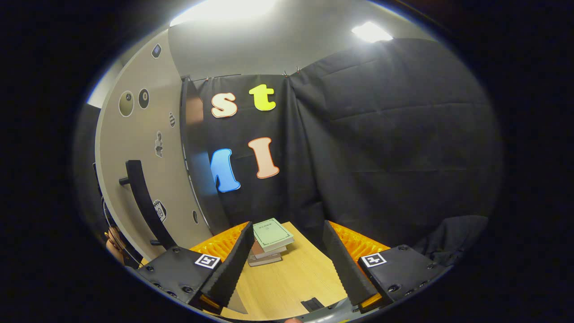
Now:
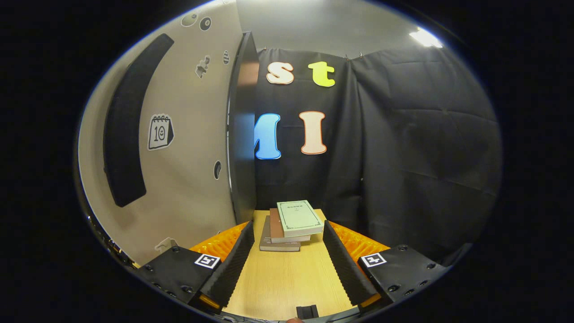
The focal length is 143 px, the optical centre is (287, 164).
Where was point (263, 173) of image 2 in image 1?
[230, 203]
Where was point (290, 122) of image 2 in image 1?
[241, 153]
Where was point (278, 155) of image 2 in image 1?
[238, 185]
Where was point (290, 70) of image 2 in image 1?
[233, 100]
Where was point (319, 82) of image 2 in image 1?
[260, 107]
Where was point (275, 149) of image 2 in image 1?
[234, 180]
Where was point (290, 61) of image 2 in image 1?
[231, 90]
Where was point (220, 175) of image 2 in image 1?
[198, 219]
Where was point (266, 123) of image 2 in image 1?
[220, 159]
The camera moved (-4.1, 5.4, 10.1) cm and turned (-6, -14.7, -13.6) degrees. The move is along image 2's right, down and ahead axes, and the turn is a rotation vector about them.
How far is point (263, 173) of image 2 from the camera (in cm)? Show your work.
In image 1: (230, 203)
Lens distortion: too large to triangulate
Depth by eye ~ 79.1 cm
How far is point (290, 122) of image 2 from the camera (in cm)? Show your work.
In image 1: (241, 153)
Lens distortion: too large to triangulate
Depth by eye ~ 78.3 cm
